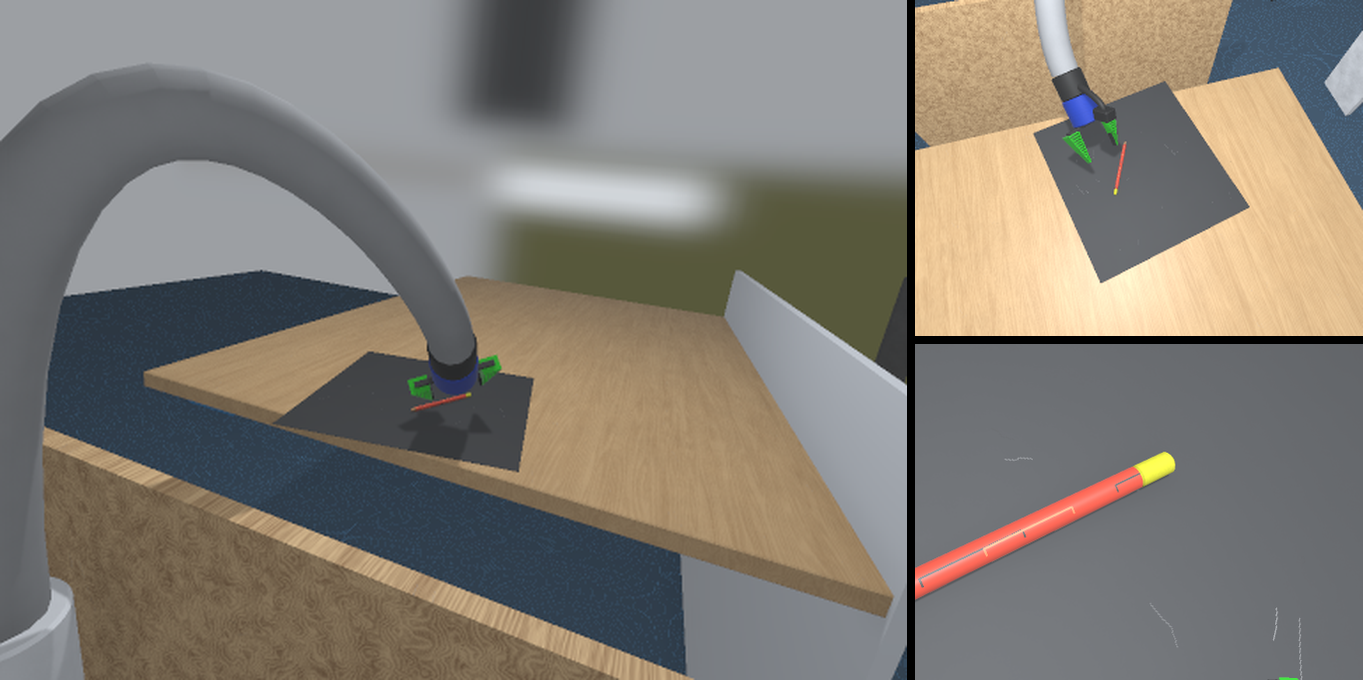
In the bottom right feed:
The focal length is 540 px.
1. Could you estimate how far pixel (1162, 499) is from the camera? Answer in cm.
18.1 cm.
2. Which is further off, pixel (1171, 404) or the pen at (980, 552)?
Pixel (1171, 404).
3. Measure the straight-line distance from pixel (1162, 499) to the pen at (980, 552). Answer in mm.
63 mm.
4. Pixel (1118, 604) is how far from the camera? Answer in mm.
163 mm.
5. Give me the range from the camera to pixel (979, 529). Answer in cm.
15.6 cm.
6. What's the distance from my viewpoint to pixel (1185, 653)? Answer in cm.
16.5 cm.
